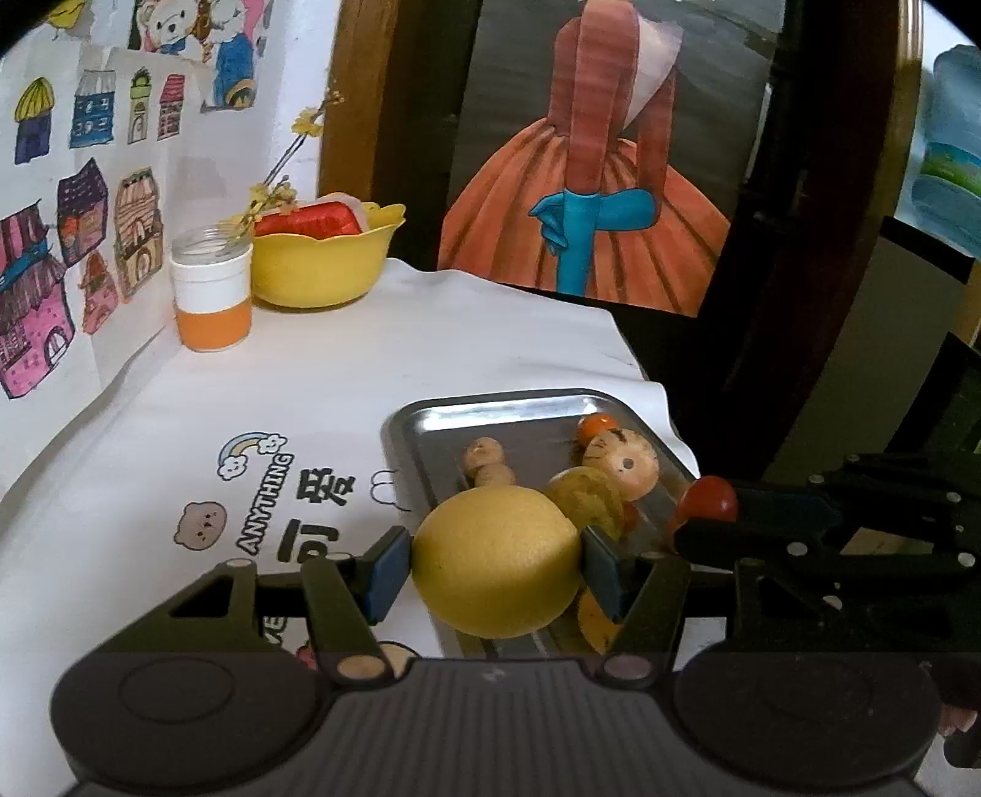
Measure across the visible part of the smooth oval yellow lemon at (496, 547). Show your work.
Real span ~ 5.3 cm
Edges: (496, 485), (496, 638)
Span in the image = 638 - 485 = 153 px
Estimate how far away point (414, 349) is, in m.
0.443
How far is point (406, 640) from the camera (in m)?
0.205
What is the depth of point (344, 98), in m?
0.468
